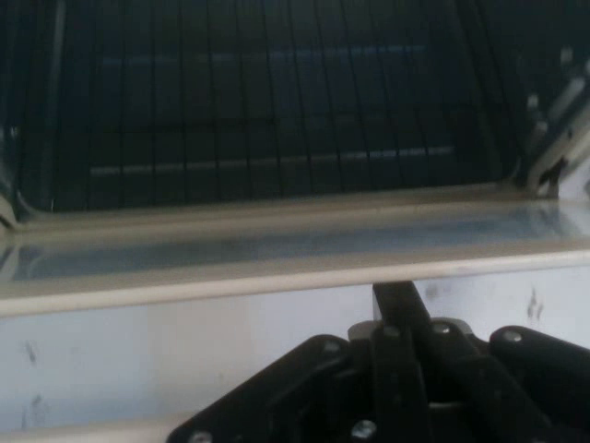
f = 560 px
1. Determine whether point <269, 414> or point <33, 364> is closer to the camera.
point <269, 414>
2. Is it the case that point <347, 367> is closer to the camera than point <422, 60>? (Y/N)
Y
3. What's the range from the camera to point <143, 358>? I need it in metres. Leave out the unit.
0.395
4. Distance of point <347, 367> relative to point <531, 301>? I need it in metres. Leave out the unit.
0.341
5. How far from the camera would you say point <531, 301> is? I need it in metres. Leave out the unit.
0.427
